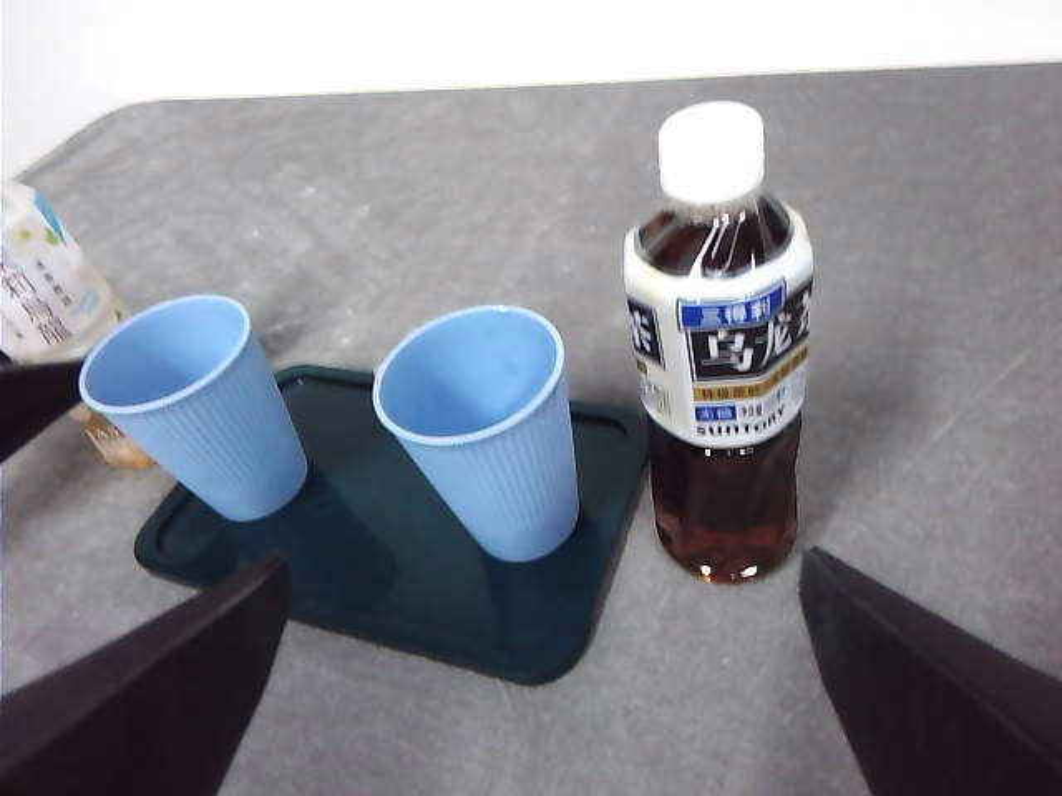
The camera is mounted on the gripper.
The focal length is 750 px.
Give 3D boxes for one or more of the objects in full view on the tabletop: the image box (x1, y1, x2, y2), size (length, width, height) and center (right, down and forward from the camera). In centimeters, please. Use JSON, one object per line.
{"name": "dark tea bottle", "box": [624, 103, 813, 582], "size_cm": [5.5, 4.2, 20.5], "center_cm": [7.0, 0.1, 27.8]}

